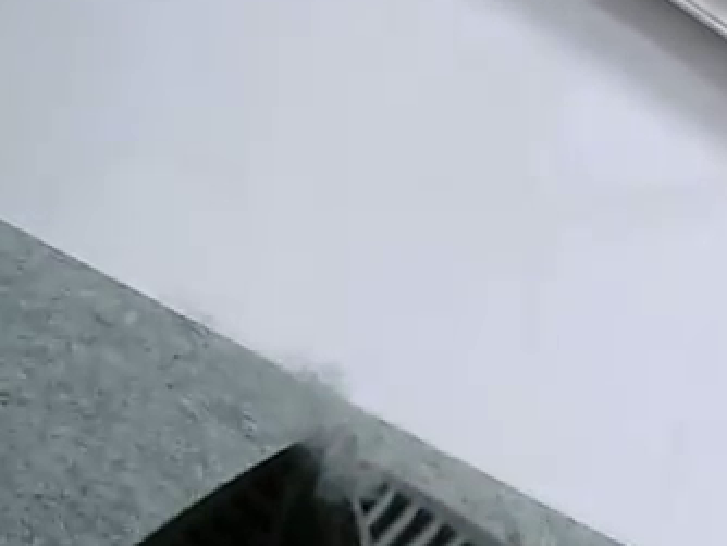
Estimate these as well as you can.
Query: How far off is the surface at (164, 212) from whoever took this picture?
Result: Approx. 46.2 centimetres
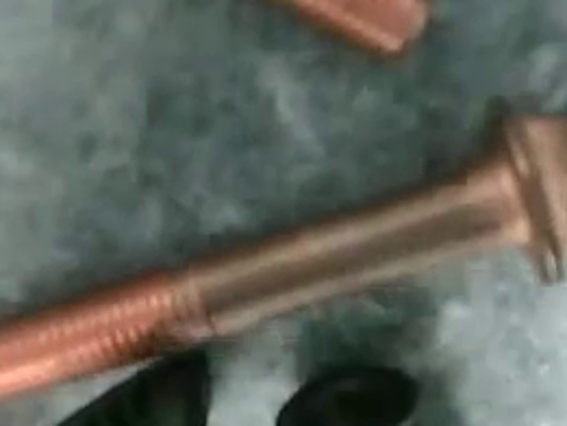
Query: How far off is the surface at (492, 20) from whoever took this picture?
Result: Approx. 10.6 centimetres
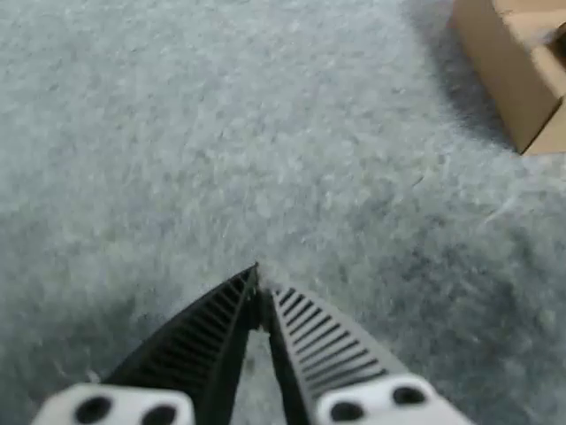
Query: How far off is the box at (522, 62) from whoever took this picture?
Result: Approx. 24.4 centimetres
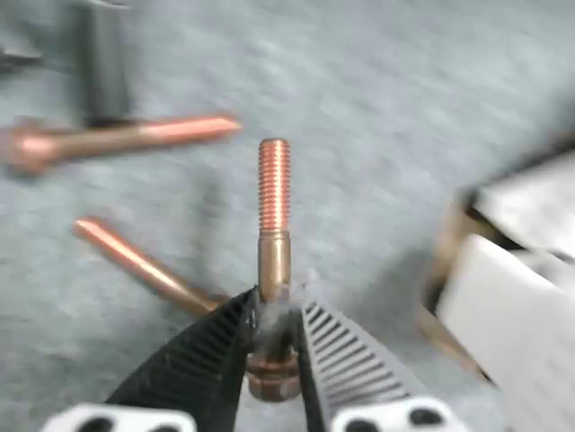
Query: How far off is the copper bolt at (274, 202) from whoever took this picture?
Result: Approx. 11.8 centimetres
